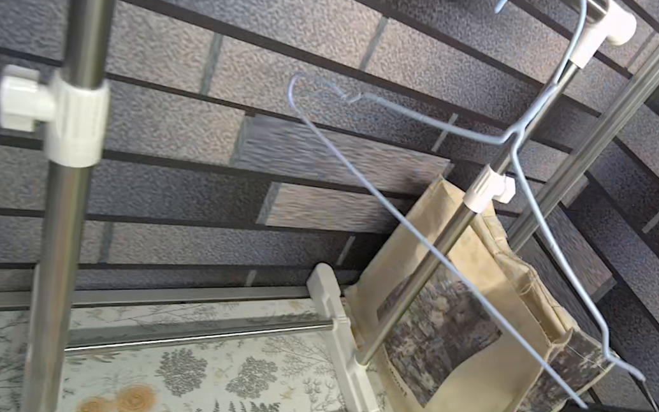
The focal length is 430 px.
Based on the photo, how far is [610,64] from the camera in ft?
2.19

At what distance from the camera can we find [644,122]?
0.70 m

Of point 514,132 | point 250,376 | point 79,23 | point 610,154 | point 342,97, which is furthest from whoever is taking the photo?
point 610,154

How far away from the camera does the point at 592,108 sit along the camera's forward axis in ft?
2.40

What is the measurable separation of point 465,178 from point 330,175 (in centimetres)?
26.7

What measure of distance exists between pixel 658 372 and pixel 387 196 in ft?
1.81

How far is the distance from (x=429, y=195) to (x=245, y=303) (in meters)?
0.33

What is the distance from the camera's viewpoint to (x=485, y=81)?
2.075 feet

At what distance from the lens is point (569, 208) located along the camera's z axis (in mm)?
820

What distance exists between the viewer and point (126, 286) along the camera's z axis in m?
0.69

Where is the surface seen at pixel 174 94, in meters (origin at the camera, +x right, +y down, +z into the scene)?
(-0.162, -0.115, 0.523)

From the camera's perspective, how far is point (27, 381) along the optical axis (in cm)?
42.0

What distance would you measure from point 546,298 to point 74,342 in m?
0.61

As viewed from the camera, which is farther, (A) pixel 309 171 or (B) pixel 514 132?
(A) pixel 309 171

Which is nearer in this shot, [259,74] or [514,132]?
[514,132]

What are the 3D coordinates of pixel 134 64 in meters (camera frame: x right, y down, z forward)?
(-0.188, -0.134, 0.492)

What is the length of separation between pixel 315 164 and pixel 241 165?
100 millimetres

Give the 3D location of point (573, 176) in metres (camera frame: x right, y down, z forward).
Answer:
(0.504, -0.058, 0.803)

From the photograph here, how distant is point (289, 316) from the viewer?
738 millimetres

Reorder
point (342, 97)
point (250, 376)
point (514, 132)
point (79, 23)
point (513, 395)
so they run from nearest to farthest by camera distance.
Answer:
point (79, 23) → point (514, 132) → point (513, 395) → point (342, 97) → point (250, 376)

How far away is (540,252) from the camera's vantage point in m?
0.88

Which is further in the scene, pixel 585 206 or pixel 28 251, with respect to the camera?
pixel 585 206

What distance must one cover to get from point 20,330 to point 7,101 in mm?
421
